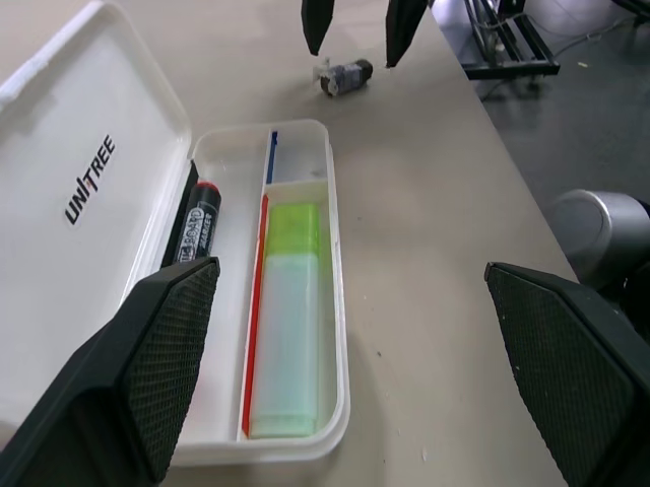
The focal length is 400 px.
Side to side, the width of the green cap @ <291, 233> is about 1 inch.
The green cap @ <291, 233> lies at roughly 8 inches from the camera.
